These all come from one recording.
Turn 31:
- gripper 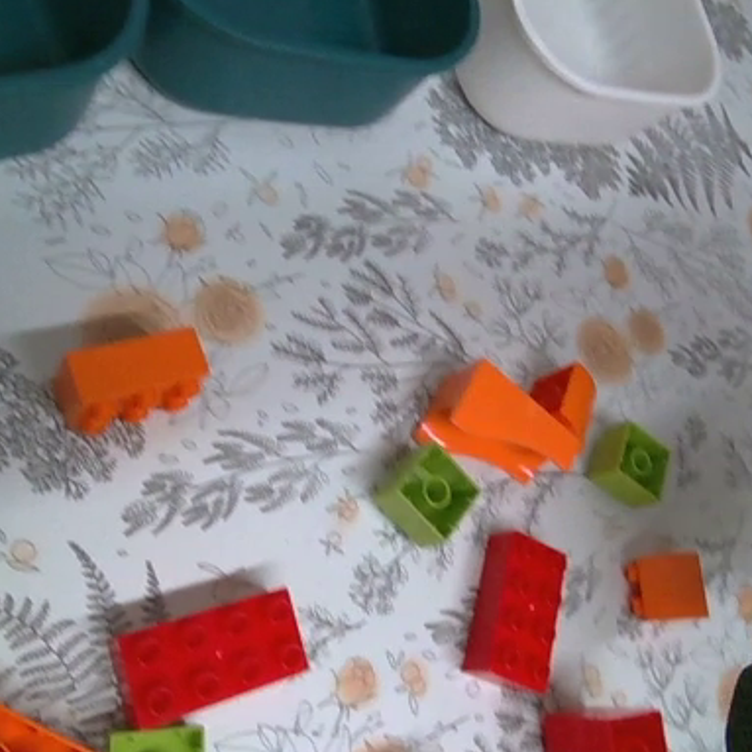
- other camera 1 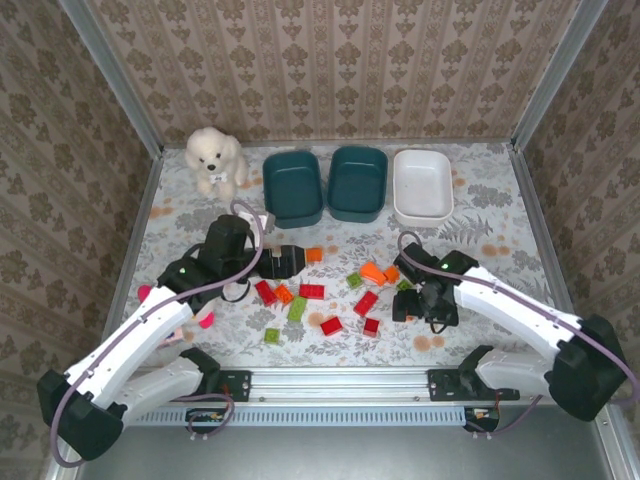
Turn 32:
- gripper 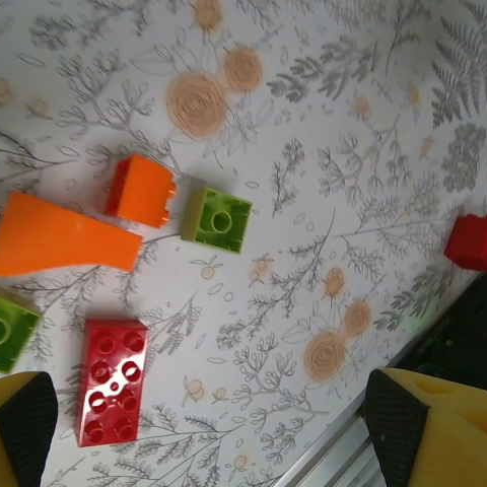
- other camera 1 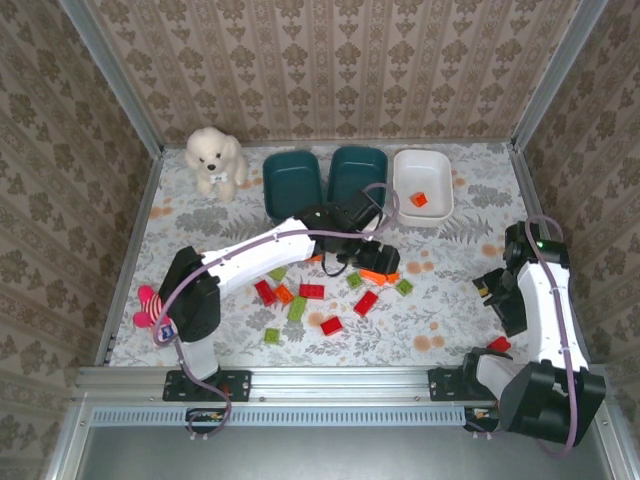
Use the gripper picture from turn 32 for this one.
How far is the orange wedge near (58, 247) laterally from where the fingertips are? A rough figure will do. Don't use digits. Seven centimetres left.
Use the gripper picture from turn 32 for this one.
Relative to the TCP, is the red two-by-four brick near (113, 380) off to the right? No.
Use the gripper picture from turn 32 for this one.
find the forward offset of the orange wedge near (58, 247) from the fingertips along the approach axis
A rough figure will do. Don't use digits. Nine centimetres.
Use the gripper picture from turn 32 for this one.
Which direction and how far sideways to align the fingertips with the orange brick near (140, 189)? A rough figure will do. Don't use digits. Three centimetres left.
